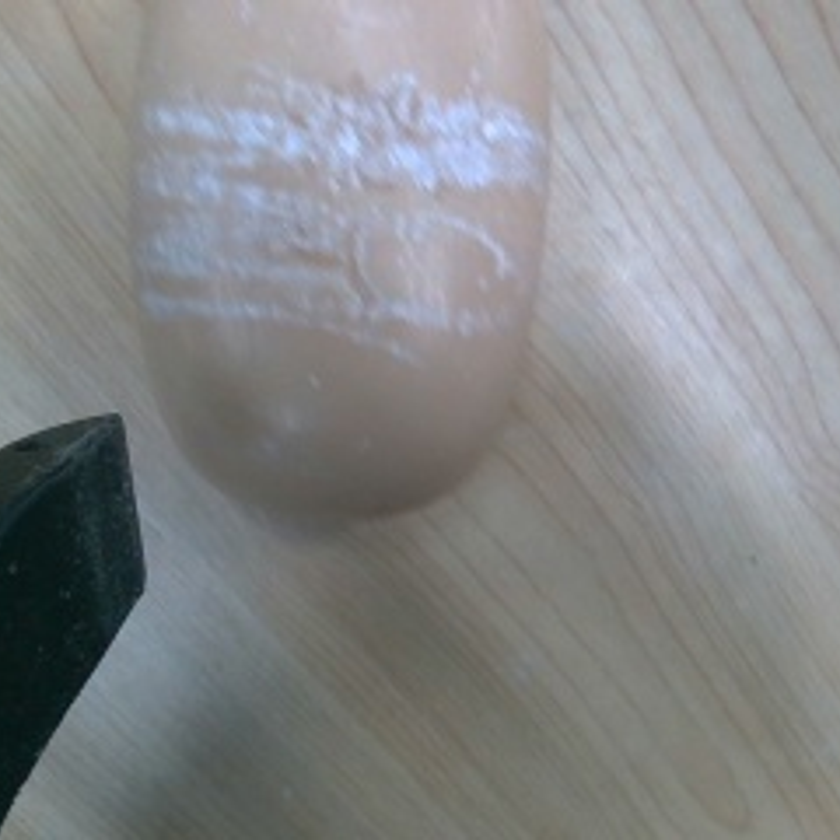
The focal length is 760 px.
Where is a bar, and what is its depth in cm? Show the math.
Pixel: (337, 246)
Endpoints: (134, 258), (540, 258)
Apparent span = 540 - 134 = 406 px
Real span: about 5.5 cm
Distance = focal length * real span / apparent span = 760 * 5.5 / 406 = 10.3 cm
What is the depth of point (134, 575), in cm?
8.6
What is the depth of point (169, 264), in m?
0.099
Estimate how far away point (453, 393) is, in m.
0.107
